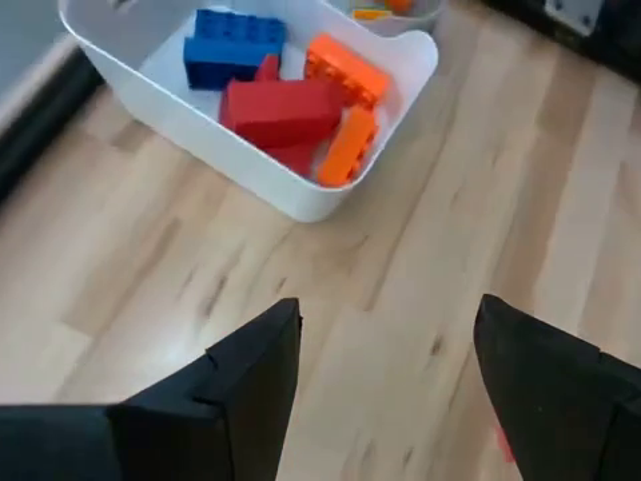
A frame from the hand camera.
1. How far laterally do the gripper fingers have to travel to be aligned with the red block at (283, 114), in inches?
1.9 inches to the left.
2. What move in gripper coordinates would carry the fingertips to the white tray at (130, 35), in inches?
The fingertips will meet the white tray at (130, 35) after a gripper-frame move of 6.2 inches to the left, 3.5 inches up and 8.8 inches forward.
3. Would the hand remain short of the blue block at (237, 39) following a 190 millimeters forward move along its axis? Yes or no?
Yes.
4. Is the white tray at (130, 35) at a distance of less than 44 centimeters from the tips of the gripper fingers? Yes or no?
Yes.
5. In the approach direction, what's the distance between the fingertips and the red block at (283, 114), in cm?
Roughly 17.5 centimeters.
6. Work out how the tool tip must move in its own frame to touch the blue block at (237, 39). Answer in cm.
The fingertips will meet the blue block at (237, 39) after a gripper-frame move of 9.0 centimeters to the left, 8.9 centimeters up and 24.6 centimeters forward.
